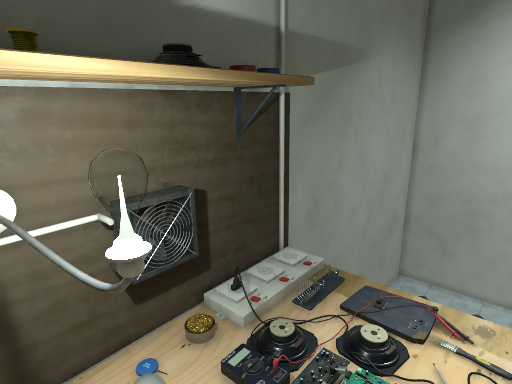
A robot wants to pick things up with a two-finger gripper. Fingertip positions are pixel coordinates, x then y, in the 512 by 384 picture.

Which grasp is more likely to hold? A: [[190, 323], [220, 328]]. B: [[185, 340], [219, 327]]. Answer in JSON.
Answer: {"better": "B", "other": "blocked"}

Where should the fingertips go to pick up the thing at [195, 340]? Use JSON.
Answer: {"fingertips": [[182, 335], [218, 326]]}

